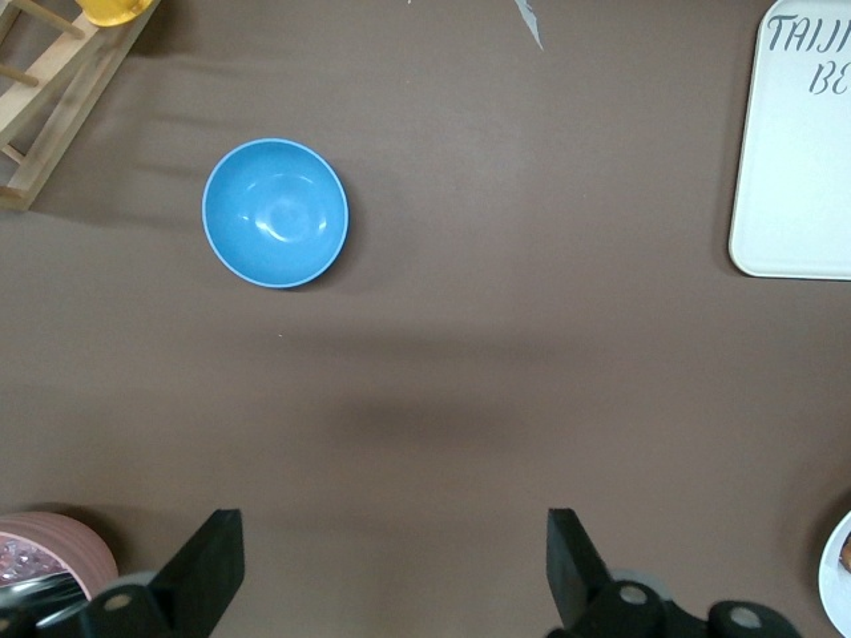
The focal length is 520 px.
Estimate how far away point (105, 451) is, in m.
0.57
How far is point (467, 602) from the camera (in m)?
0.60
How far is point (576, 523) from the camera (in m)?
0.14
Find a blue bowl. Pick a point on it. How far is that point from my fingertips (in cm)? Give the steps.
Where the fingertips would meet: pixel (397, 519), depth ≈ 16.4 cm
Blue bowl: pixel (273, 206), depth ≈ 50.8 cm
Forward = object depth − fingertip depth = 50.8 − 16.4 = 34.4 cm
Right of the fingertips ≈ -14.5 cm
Down from the fingertips ≈ -17.9 cm
Distance = √(forward² + right² + down²) = √(34.4² + (-14.5)² + (-17.9)²) = 41.4 cm
